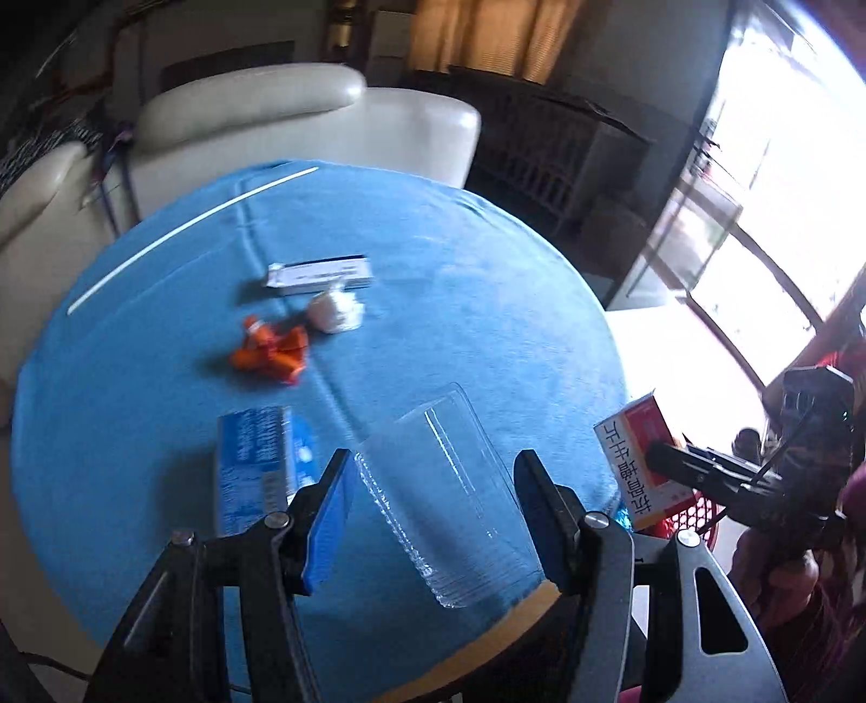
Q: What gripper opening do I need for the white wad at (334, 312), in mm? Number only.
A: 47
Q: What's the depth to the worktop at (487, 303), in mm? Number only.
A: 378
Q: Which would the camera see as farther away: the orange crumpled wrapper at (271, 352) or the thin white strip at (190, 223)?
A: thin white strip
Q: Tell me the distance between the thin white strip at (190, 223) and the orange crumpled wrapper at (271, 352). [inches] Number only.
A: 15.2
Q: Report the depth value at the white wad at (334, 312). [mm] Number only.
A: 278
